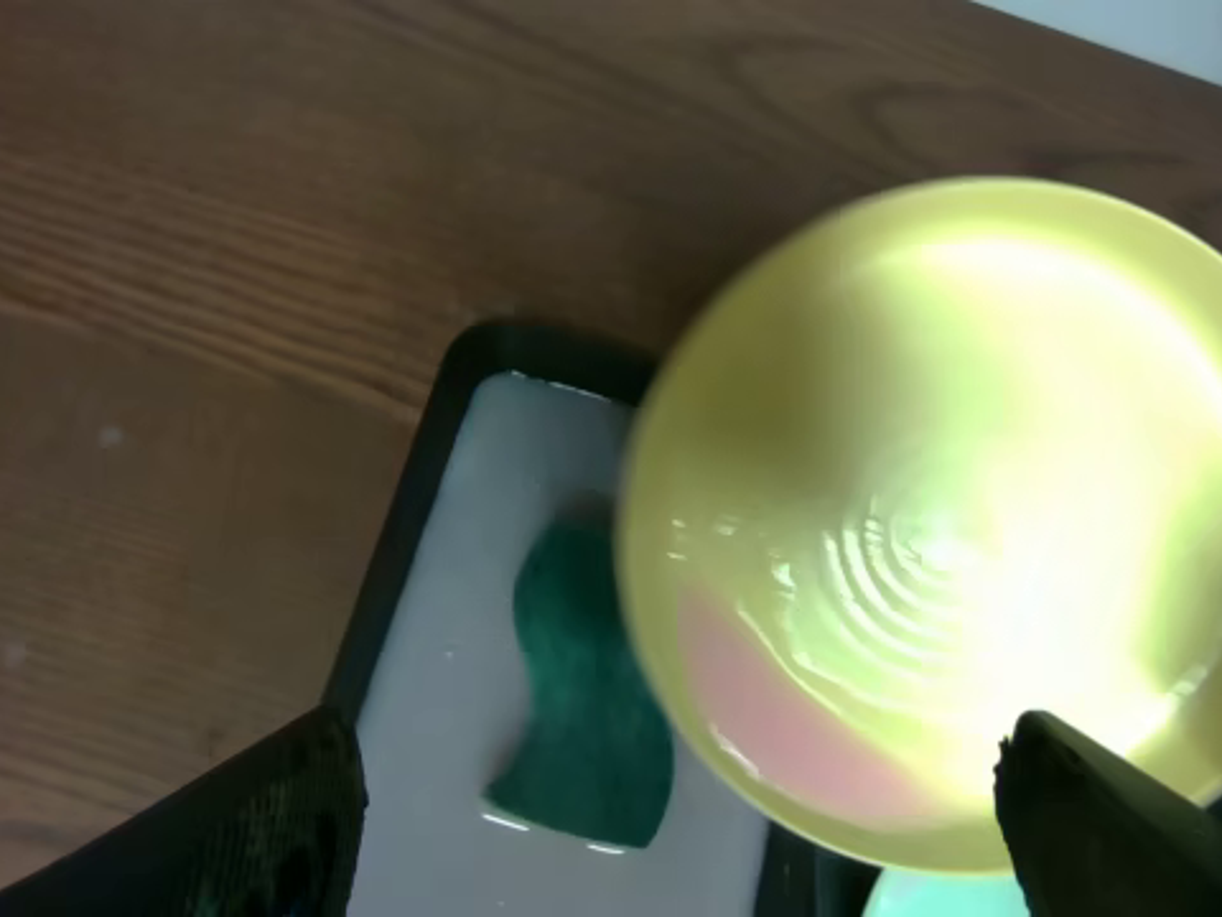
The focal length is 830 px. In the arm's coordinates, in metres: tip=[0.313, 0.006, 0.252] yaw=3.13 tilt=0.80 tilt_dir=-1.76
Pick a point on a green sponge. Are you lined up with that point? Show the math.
Green sponge: at (584, 785)
Spot straight below the gripper: (570, 740)
Offset right in the picture: about 0.005 m
Offset up in the picture: about -0.016 m
Picture right, in the arm's axes = (cos(yaw), sin(yaw)) = (cos(3.13), sin(3.13)) = (-1.000, 0.012)
Picture up, in the arm's axes = (-sin(yaw), cos(yaw)) = (-0.012, -1.000)
Move = offset right * picture right + offset up * picture up = 0.005 * (-1.000, 0.012) + (-0.016) * (-0.012, -1.000) = (-0.005, 0.016) m
New position = tip + move = (0.313, 0.006) + (-0.005, 0.016) = (0.308, 0.022) m
Distance to move = sqrt((-0.005)^2 + 0.016^2) = 0.017 m
Lined up (within 0.02 m)? 0.017 < 0.02, so yes
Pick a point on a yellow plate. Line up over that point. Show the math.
Yellow plate: at (986, 434)
Spot straight below the gripper: (570, 740)
Offset right in the picture: about 0.100 m
Offset up in the picture: about 0.080 m
Picture right, in the arm's axes = (cos(yaw), sin(yaw)) = (cos(3.13), sin(3.13)) = (-1.000, 0.012)
Picture up, in the arm's axes = (-sin(yaw), cos(yaw)) = (-0.012, -1.000)
Move = offset right * picture right + offset up * picture up = 0.100 * (-1.000, 0.012) + 0.080 * (-0.012, -1.000) = (-0.101, -0.079) m
New position = tip + move = (0.313, 0.006) + (-0.101, -0.079) = (0.212, -0.073) m
Distance to move = sqrt((-0.101)^2 + (-0.079)^2) = 0.128 m
Lined up already (within 0.02 m)? 0.128 >= 0.02, so no
